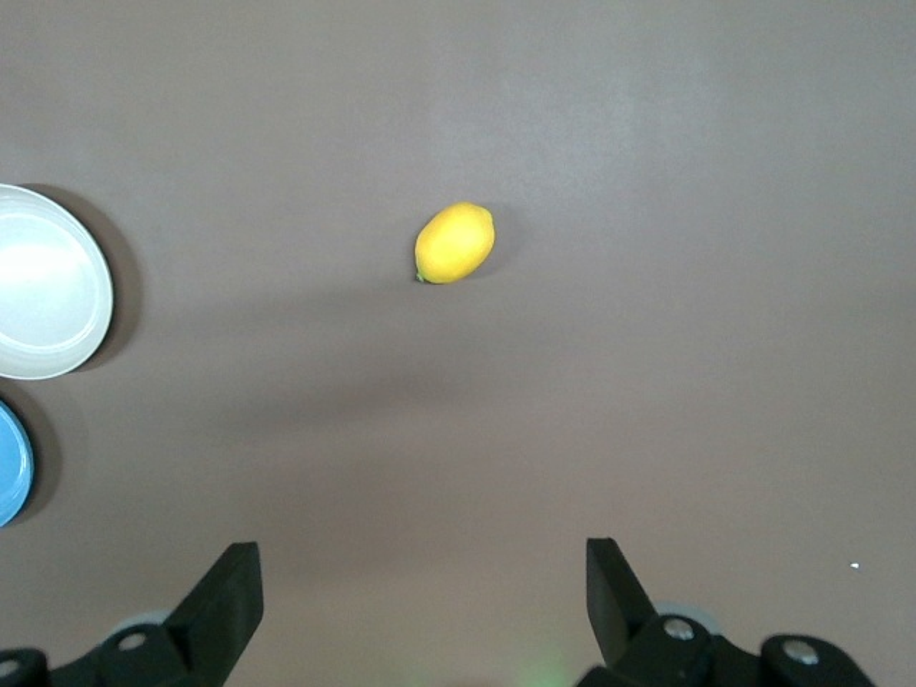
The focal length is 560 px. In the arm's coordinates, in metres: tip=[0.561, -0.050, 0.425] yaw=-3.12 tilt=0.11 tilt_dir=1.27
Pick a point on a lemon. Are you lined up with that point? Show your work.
Lemon: at (455, 239)
Spot straight below the gripper: (461, 313)
Error right in the picture ≈ -0.002 m
Error up in the picture ≈ 0.077 m
Picture right, in the arm's axes = (cos(yaw), sin(yaw)) = (cos(-3.12), sin(-3.12)) = (-1.000, -0.022)
Picture up, in the arm's axes = (-sin(yaw), cos(yaw)) = (0.022, -1.000)
Move = error right * picture right + error up * picture up = -0.002 * (-1.000, -0.022) + 0.077 * (0.022, -1.000) = (0.004, -0.077) m
Target = tip + move = (0.561, -0.050) + (0.004, -0.077) = (0.565, -0.127) m
Distance to move = sqrt(0.004^2 + (-0.077)^2) = 0.077 m
Lined up (within 0.02 m)? 0.077 >= 0.02, so no
